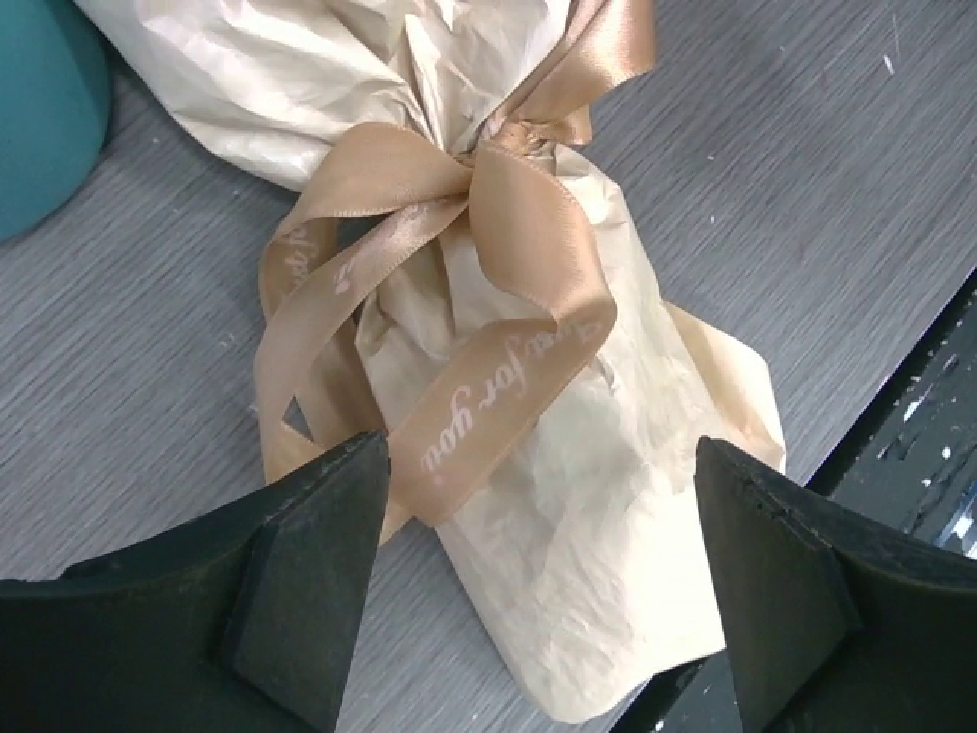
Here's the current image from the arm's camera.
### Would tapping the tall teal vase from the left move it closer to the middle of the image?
yes

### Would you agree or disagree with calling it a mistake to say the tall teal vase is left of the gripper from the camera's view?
disagree

